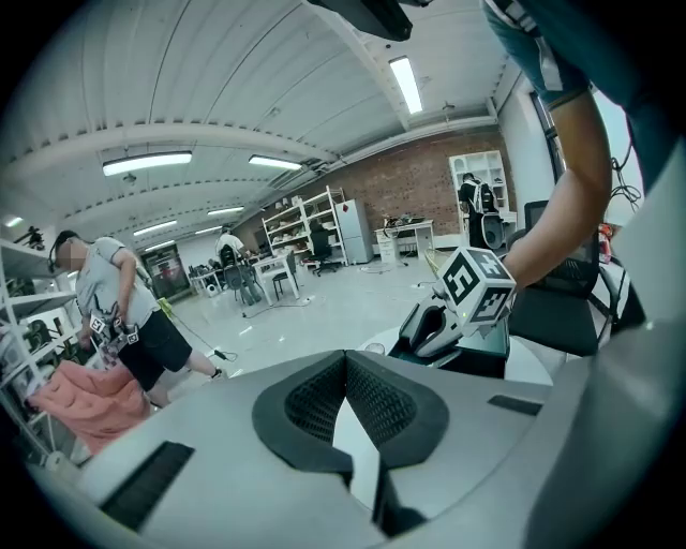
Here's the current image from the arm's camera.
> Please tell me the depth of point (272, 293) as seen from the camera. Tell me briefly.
Maybe 3.55 metres.
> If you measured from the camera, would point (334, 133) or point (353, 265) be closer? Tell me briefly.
Point (334, 133).
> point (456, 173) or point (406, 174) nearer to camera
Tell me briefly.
It's point (456, 173).
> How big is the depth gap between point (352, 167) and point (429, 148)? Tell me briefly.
About 1.06 metres.
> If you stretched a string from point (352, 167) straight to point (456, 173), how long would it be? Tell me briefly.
roughly 2.63 metres
